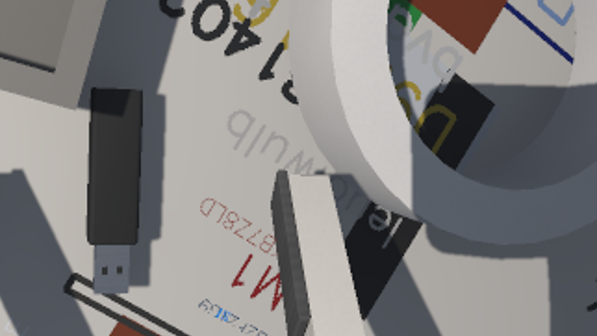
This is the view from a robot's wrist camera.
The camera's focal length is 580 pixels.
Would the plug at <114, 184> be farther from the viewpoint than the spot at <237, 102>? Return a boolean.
False
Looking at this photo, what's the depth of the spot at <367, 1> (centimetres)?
About 13.1 centimetres
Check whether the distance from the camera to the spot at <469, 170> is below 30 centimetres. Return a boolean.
True
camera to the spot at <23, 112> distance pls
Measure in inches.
About 5.0 inches
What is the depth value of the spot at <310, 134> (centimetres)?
About 15.6 centimetres
